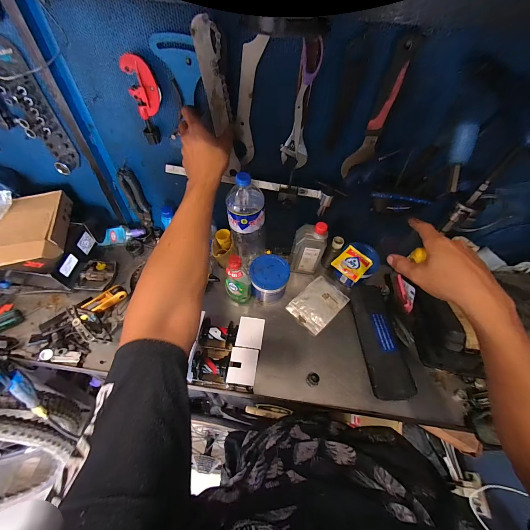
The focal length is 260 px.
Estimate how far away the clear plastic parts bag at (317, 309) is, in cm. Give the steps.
Endpoints: (334, 286), (299, 323)
Real span ≈ 14.5 cm
Span in pixels = √((334 - 299)² + (323 - 286)²) = 51 px
Distance from the camera = focal length × real span / span in pixels = 260 × 14.5 / 51 = 73.9 cm
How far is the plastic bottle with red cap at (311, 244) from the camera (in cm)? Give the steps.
Endpoints: (319, 221), (305, 274)
Real span ≈ 14.9 cm
Span in pixels = √((319 - 305)² + (274 - 221)²) = 55 px
Distance from the camera = focal length × real span / span in pixels = 260 × 14.9 / 55 = 70.4 cm
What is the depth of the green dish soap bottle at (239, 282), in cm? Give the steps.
Endpoints: (233, 254), (240, 303)
Real span ≈ 12.7 cm
Span in pixels = √((240 - 233)² + (303 - 254)²) = 49 px
Distance from the camera = focal length × real span / span in pixels = 260 × 12.7 / 49 = 67.4 cm
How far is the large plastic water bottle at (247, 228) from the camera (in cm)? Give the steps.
Endpoints: (245, 172), (247, 273)
Real span ≈ 25.8 cm
Span in pixels = √((247 - 245)² + (273 - 172)²) = 101 px
Distance from the camera = focal length × real span / span in pixels = 260 × 25.8 / 101 = 66.4 cm
